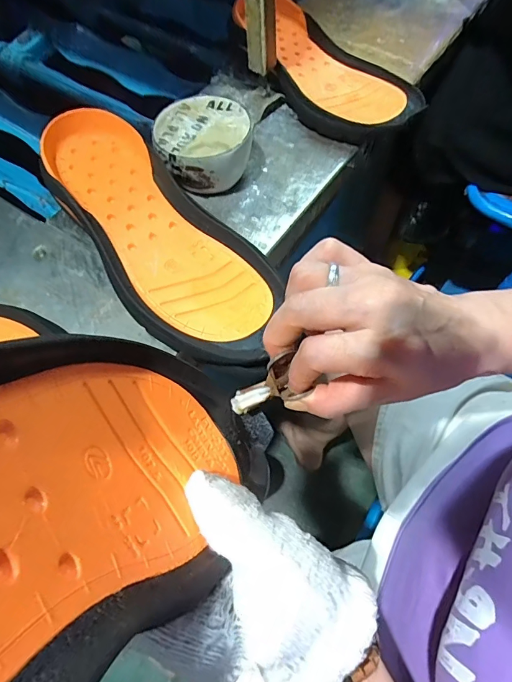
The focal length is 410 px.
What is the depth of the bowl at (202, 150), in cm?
46.4
